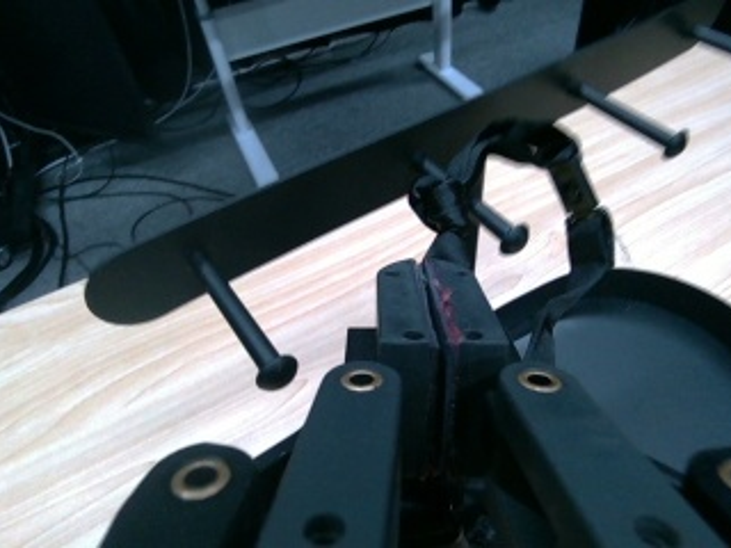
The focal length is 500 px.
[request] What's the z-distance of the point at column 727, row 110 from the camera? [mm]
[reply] Approximately 438 millimetres
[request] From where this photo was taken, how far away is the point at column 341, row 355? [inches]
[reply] Approximately 12.6 inches
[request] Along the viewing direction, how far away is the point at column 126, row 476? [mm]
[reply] Approximately 285 millimetres
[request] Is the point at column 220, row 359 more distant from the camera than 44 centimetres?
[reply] Nope
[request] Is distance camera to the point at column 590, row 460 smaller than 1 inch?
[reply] Nope
